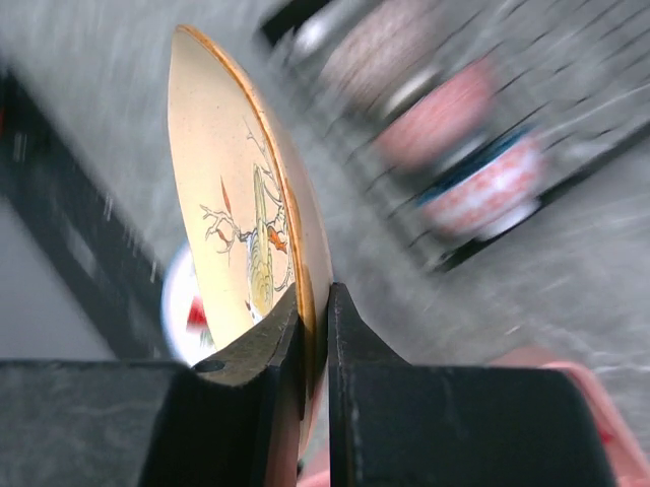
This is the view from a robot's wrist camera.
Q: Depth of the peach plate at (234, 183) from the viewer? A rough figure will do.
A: That's 20 cm.
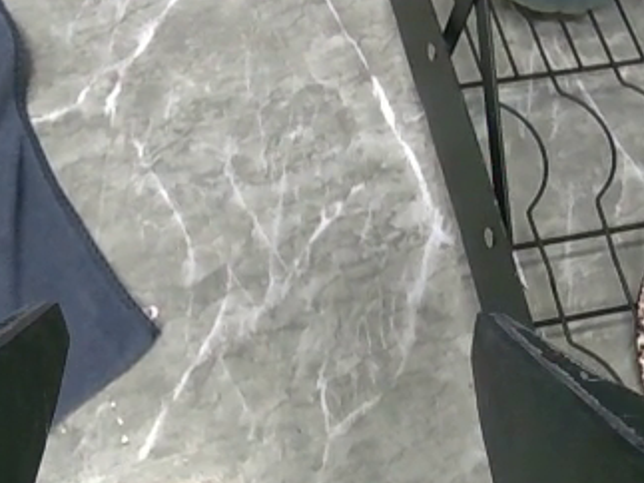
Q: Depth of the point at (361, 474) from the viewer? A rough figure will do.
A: That's 34 cm.
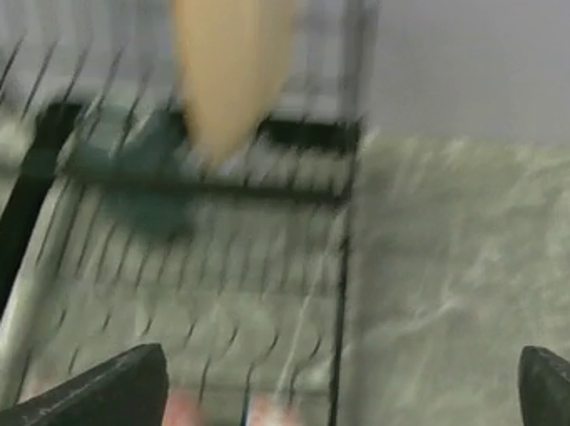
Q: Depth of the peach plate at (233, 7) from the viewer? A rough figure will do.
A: That's 30 cm.
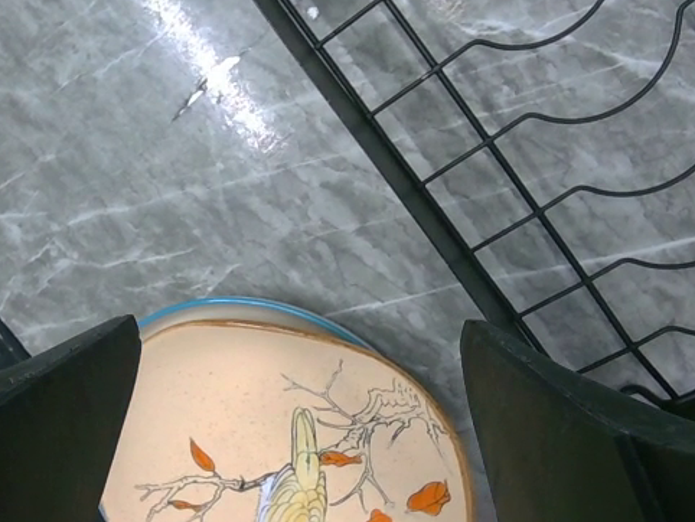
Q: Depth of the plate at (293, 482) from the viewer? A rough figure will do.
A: That's 30 cm.
